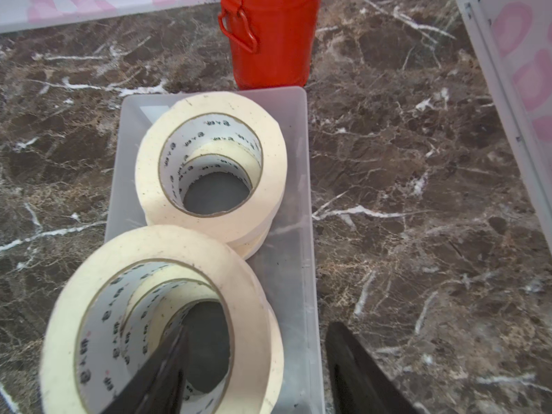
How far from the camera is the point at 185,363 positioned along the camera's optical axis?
0.08 m

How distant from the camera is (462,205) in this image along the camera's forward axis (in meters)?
0.25

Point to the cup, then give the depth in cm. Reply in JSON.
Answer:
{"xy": [268, 43], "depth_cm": 20.7}

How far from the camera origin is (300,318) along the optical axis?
0.22m

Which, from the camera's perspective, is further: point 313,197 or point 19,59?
point 19,59

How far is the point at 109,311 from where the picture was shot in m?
0.13

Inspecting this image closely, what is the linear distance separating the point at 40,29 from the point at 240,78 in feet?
1.02

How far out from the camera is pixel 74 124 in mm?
260

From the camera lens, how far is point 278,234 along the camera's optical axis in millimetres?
236

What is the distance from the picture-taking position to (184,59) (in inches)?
11.32

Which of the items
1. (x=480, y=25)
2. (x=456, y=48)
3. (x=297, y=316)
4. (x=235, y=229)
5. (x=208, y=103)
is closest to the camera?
(x=235, y=229)

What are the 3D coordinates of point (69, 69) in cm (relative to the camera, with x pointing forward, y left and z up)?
(27.9, 27.3, 16.9)

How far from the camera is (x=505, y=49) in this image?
0.36 meters

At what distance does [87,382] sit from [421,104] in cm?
36.4

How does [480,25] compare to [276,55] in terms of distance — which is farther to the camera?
[480,25]

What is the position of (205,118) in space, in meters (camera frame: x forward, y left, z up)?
(0.184, 0.058, 0.068)

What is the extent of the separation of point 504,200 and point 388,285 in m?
0.14

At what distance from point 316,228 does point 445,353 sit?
0.485ft
